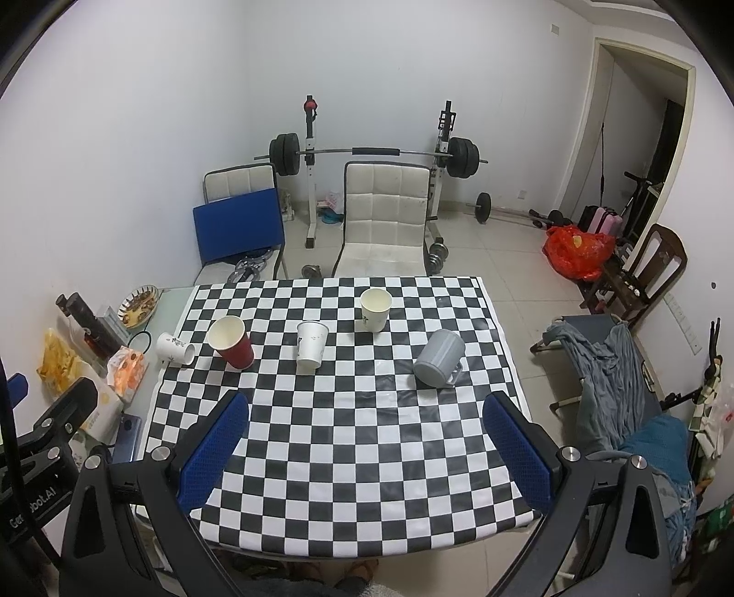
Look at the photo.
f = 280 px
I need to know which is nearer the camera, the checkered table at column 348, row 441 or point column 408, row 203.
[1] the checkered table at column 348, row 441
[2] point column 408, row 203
1
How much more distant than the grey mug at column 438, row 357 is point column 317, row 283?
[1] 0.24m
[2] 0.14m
1
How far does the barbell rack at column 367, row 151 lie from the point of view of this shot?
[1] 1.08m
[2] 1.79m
2
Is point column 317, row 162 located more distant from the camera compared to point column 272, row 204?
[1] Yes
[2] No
1
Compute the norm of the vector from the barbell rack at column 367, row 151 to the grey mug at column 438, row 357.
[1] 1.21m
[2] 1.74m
2
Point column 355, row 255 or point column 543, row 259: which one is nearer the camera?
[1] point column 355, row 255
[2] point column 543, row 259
1
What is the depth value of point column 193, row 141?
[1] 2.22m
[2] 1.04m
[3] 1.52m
2
